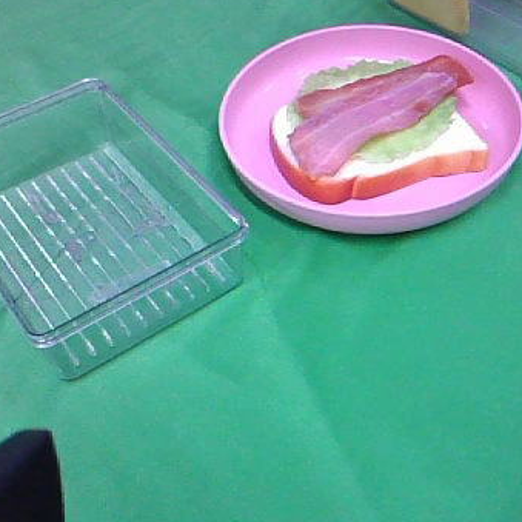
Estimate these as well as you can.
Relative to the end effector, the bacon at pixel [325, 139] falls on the right.
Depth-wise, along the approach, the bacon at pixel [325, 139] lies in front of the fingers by 40.8 cm.
